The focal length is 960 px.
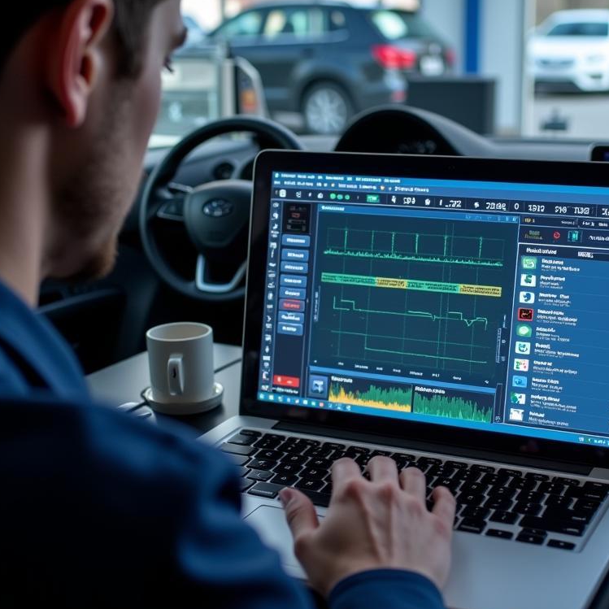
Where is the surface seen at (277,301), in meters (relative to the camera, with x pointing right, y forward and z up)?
(-0.03, 1.22, 0.00)

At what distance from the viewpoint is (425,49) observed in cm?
847

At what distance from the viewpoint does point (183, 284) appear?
5.82 ft

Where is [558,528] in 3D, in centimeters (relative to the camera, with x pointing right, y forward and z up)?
(25, 93, -22)

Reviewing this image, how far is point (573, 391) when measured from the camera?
3.48 feet

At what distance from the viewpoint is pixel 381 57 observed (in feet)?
27.2

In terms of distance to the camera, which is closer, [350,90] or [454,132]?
[454,132]

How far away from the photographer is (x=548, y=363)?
1073 millimetres

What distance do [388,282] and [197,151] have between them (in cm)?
130

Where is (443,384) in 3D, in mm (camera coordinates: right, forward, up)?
(164, 1130, -94)

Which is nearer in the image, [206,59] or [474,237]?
[474,237]

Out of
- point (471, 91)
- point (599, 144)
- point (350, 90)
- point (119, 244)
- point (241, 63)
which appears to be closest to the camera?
point (599, 144)

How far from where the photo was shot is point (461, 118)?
3.22m

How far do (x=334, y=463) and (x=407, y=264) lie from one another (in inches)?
11.3

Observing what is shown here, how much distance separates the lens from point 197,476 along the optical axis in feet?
1.66

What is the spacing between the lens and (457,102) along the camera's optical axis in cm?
321

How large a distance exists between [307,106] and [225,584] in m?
8.61

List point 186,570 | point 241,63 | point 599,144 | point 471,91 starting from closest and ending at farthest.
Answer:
1. point 186,570
2. point 599,144
3. point 471,91
4. point 241,63

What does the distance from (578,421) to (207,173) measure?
142cm

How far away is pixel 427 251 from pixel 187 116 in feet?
8.32

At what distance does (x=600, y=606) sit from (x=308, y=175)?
61 centimetres

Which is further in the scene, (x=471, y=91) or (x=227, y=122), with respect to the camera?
(x=471, y=91)

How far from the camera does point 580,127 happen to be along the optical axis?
988cm
